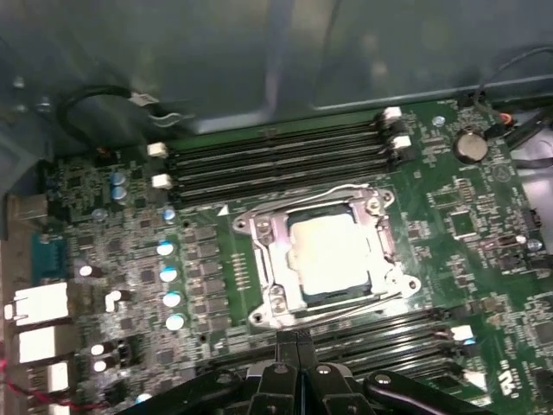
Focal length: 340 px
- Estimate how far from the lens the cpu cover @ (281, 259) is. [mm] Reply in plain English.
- 199 mm.
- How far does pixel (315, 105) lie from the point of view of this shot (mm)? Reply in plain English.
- About 219 mm from the camera.
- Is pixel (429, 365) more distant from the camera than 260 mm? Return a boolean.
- false
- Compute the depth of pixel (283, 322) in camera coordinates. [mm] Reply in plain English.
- The depth is 194 mm.
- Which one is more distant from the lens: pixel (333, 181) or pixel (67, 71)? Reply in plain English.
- That's pixel (333, 181).
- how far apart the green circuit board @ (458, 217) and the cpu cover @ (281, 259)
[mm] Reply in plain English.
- It comes to 119 mm.
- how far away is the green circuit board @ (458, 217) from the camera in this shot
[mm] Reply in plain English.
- 220 mm from the camera.
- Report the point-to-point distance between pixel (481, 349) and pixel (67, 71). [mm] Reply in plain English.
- approx 262 mm
